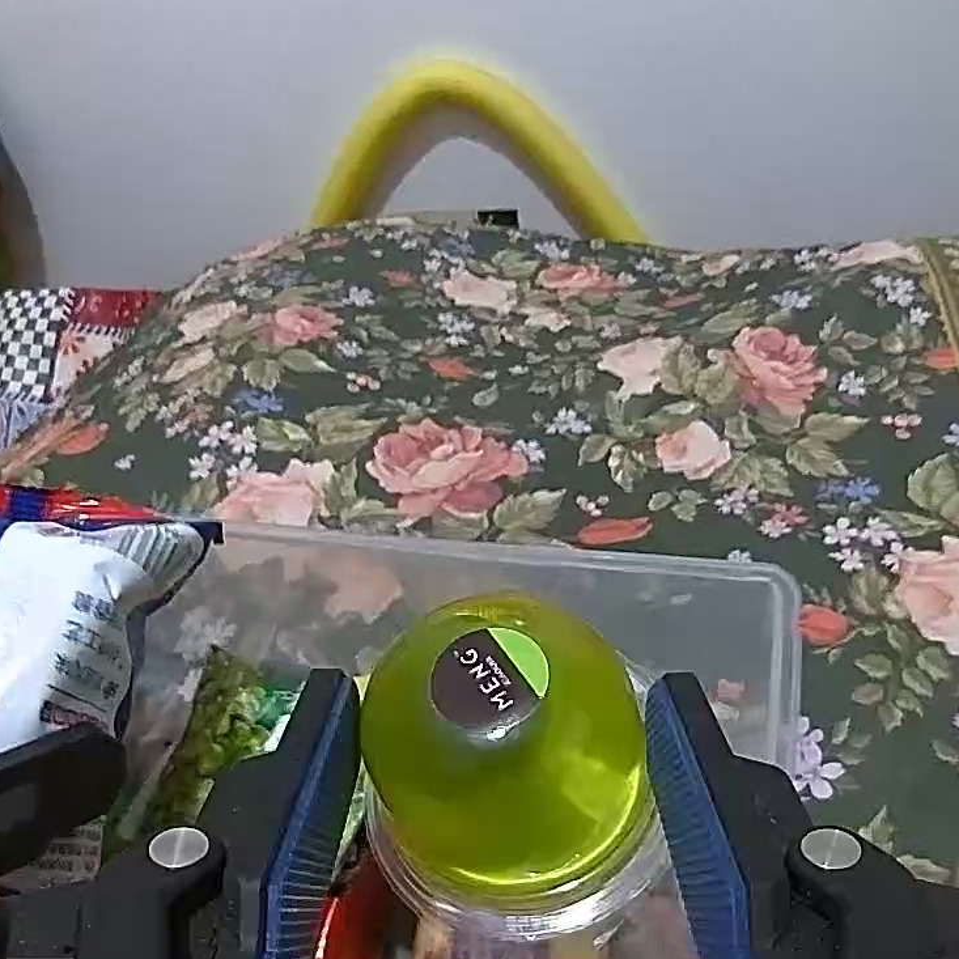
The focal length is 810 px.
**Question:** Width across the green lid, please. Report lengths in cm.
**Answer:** 4.0 cm

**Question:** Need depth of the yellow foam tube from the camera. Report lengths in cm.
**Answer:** 113.1 cm

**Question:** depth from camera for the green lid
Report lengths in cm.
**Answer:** 10.3 cm

